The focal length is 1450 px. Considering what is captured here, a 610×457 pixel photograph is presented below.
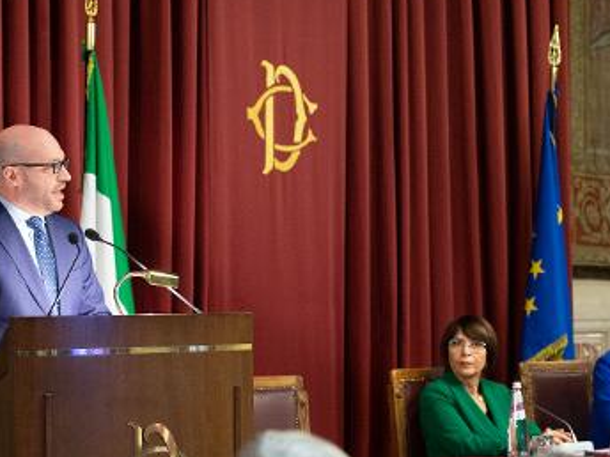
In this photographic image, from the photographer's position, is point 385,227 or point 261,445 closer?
point 261,445

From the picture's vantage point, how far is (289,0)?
21.3 feet

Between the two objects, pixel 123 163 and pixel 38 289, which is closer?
pixel 38 289

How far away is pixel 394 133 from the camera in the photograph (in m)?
6.84

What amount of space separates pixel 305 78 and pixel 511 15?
50.7 inches

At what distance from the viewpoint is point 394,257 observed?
672 centimetres

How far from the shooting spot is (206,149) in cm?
621

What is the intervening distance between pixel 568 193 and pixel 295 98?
1.55 m

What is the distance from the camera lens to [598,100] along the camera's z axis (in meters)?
7.92

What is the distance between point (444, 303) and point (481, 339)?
45.8 inches

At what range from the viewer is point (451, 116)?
7.09 meters

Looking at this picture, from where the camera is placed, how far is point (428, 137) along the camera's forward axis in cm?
697

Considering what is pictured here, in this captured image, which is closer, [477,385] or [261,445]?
[261,445]

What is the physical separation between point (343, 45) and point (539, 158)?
1.22 meters

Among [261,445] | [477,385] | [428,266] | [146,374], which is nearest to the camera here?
[261,445]

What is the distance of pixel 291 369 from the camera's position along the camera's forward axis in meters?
6.42

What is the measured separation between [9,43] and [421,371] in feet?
6.84

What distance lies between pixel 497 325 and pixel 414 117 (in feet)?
3.55

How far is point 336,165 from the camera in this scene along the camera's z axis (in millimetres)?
6615

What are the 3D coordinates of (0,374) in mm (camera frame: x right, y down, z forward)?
(-731, 352, 3515)

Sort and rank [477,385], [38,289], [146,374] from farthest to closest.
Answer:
[477,385] > [38,289] > [146,374]

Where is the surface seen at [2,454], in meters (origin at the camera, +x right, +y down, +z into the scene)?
(-0.73, 0.54, 3.51)

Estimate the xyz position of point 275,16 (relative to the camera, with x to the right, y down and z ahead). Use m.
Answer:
(-0.13, -0.94, 6.46)
